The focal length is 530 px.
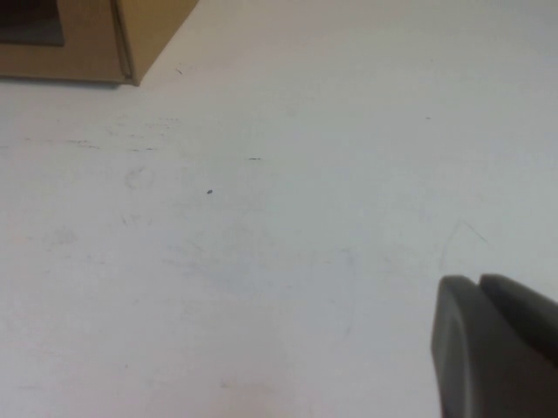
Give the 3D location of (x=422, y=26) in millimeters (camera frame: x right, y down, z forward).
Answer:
(154, -194, 545)

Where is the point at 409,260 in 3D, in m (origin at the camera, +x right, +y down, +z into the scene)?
(0.077, 0.026, 0.297)

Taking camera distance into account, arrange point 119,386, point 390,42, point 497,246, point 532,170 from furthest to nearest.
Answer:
1. point 390,42
2. point 532,170
3. point 497,246
4. point 119,386

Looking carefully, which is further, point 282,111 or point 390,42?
point 390,42

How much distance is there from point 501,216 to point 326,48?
0.26 m

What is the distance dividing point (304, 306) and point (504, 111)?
0.835 feet

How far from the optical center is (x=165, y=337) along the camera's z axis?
26.0cm

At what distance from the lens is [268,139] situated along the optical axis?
0.39m

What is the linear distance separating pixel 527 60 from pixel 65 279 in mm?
436

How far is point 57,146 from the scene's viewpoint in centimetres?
39.0

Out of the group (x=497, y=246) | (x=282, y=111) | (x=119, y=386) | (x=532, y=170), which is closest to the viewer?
(x=119, y=386)

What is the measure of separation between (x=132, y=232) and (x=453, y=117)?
0.26m

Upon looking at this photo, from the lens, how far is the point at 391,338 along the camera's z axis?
10.16 inches

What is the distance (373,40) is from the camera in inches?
20.53

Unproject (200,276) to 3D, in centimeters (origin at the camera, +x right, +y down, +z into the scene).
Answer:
(-4.0, 3.4, 29.0)

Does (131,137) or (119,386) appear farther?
(131,137)

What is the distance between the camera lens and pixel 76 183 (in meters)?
0.36

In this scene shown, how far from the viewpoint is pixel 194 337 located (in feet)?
0.85

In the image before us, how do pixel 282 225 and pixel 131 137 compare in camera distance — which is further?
pixel 131 137

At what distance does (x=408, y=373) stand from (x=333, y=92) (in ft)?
0.88

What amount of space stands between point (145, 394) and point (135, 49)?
0.30m

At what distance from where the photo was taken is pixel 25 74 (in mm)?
465

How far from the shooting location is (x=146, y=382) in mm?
242
